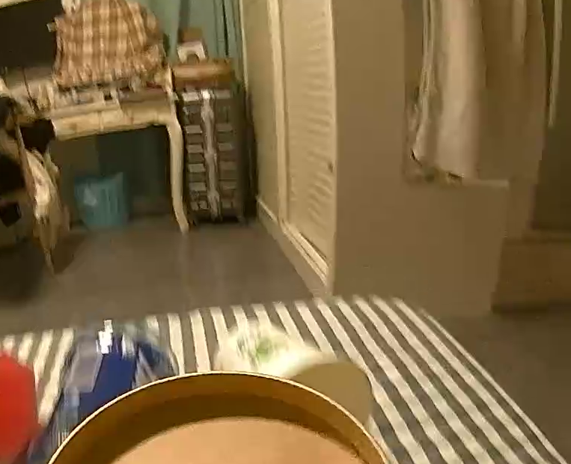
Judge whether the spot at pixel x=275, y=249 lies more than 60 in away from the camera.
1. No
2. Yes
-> 2
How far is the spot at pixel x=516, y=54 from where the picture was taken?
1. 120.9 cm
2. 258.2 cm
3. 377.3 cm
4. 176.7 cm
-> 1
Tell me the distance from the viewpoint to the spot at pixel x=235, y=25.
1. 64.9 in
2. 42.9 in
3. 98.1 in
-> 3
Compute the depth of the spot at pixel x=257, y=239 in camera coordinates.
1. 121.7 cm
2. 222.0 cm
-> 2
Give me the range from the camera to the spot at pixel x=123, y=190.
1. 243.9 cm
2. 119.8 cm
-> 1
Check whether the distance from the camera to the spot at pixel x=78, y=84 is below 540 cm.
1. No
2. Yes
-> 2
